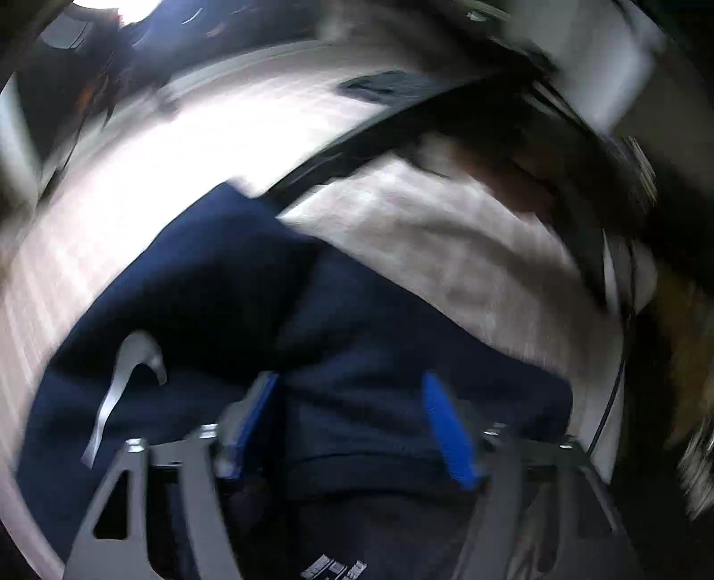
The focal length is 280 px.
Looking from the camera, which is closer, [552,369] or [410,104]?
[410,104]

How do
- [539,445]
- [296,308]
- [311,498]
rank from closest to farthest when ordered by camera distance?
[539,445] → [311,498] → [296,308]

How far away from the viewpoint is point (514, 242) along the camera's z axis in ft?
0.611

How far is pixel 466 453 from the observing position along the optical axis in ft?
0.220

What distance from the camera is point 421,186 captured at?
0.194 m

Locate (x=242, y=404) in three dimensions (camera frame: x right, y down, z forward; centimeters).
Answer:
(-3.9, 3.6, 8.6)

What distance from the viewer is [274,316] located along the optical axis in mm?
120

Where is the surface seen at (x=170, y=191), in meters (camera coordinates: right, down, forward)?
(-0.137, -0.083, 0.160)

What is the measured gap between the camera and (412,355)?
123 millimetres

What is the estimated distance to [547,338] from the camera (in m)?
0.153

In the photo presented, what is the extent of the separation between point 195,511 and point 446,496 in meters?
0.097

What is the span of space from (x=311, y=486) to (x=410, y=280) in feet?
0.385

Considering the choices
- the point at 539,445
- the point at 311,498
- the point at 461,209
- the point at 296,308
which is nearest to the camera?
the point at 539,445

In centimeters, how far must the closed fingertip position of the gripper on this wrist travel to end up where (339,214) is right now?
9.7

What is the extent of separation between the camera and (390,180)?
0.626ft

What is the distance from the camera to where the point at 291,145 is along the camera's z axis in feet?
0.643

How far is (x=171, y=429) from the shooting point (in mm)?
87

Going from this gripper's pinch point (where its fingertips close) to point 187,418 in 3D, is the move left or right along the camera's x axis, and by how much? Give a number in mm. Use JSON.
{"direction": "left", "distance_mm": 69}

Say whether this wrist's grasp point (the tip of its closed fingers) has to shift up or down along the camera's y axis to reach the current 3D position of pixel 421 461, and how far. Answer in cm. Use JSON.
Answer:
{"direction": "down", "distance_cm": 3.2}

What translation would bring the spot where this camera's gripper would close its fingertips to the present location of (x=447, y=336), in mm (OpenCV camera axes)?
(48, -17, 1)

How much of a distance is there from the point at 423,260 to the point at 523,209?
2.71 inches

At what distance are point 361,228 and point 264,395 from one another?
0.371 feet

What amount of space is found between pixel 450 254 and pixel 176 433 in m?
0.180

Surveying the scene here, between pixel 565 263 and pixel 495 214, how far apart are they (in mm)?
84

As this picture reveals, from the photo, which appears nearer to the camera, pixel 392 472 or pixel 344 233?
pixel 392 472

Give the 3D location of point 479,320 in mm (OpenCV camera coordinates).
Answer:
(74, 11, 150)

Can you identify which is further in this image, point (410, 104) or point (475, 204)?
point (475, 204)
